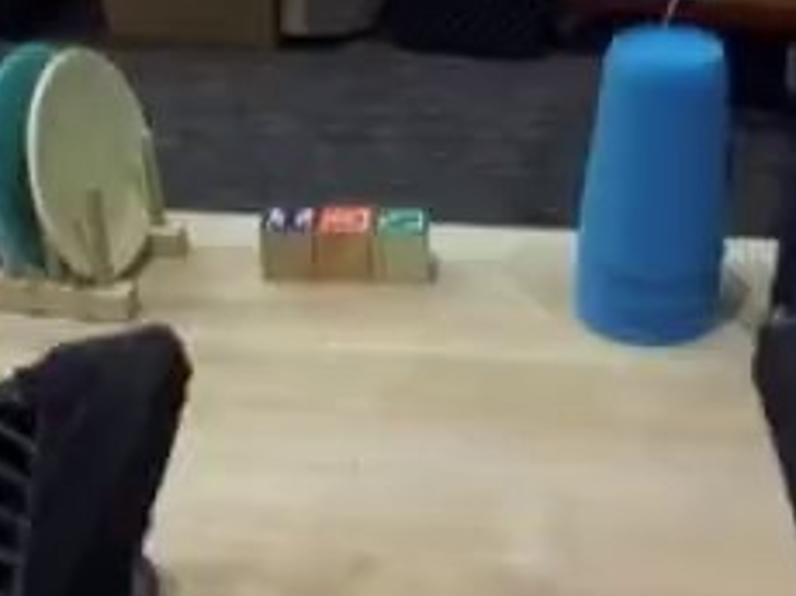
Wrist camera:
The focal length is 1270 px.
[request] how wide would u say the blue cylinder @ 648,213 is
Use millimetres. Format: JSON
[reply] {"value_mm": 65}
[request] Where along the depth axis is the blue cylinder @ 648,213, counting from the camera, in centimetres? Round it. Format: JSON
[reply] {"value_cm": 59}
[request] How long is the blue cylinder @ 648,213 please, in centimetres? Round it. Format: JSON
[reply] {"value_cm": 15}
